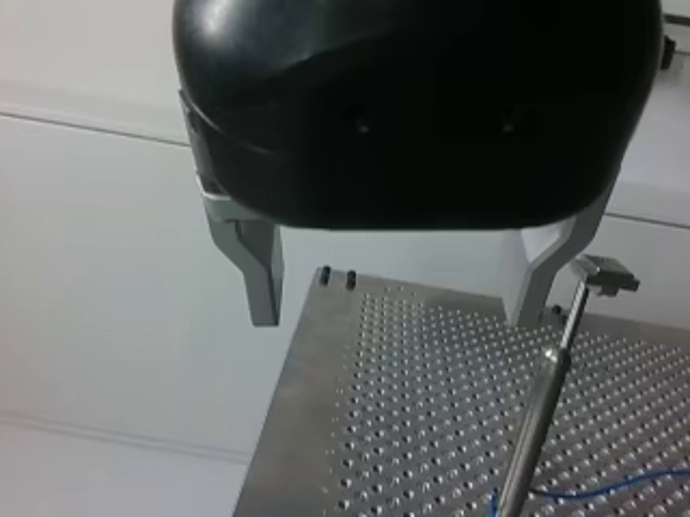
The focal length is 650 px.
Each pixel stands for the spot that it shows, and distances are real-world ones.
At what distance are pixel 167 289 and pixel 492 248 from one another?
2.123 feet

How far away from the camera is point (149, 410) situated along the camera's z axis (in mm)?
1426

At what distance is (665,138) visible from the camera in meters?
1.342

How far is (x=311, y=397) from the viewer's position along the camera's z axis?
0.498 meters

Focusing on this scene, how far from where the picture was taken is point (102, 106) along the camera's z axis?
1325 mm

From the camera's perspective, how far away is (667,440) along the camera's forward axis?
521 mm

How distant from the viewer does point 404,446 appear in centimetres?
45.6

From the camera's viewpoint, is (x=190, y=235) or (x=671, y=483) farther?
(x=190, y=235)

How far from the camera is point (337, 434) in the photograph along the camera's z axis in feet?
1.503

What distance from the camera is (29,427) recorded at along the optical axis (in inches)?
57.02

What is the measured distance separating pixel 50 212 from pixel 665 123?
1.228 m

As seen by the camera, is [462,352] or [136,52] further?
[136,52]

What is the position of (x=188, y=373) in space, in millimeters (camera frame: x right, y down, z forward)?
(-332, 246, 1388)

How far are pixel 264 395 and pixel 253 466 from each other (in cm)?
100.7

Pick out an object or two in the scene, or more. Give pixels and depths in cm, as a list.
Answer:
- upright post (542, 421): 27.4 cm

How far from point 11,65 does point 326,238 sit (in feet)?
2.610

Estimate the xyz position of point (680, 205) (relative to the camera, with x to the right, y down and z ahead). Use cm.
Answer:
(64.3, -10.1, 126.5)

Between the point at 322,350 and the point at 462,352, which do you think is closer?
the point at 322,350
